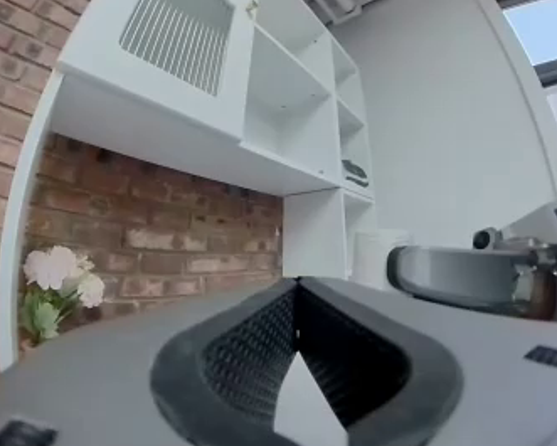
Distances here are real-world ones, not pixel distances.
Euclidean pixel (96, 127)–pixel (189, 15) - 26.3 centimeters.
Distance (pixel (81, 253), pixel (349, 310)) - 61.7 centimeters.
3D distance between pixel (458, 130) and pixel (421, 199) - 39.2 centimeters.
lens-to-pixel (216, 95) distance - 39.1 centimeters.
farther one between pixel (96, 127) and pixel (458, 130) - Pixel (458, 130).
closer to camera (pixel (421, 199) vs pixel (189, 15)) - Pixel (189, 15).
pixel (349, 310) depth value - 8.8 centimeters.
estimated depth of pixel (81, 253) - 50.4 centimeters.
